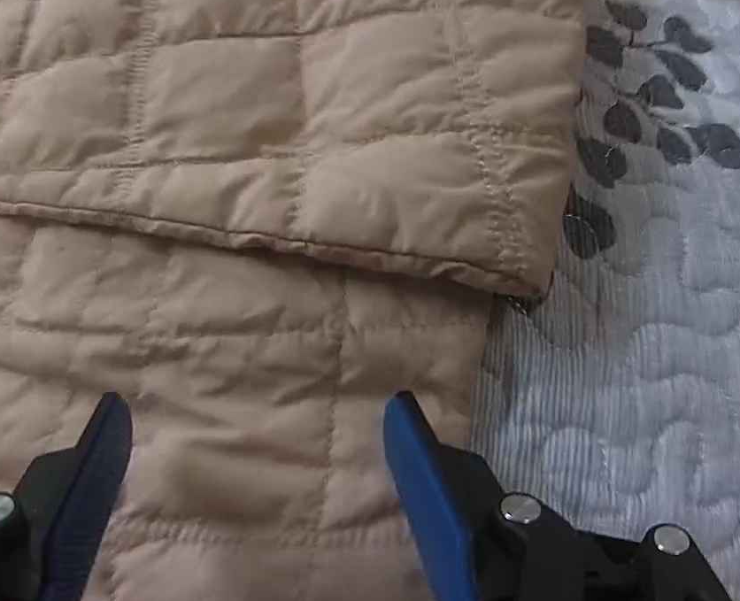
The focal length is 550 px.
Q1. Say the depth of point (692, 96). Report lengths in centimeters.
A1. The camera is 18.0cm from point (692, 96).

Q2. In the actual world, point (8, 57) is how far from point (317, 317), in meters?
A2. approx 0.180m

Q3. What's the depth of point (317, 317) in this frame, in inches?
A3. About 5.5in from the camera.

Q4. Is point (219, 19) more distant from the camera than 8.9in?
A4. No.

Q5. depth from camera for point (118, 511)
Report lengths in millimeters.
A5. That's 122mm.

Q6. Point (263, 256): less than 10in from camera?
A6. Yes.

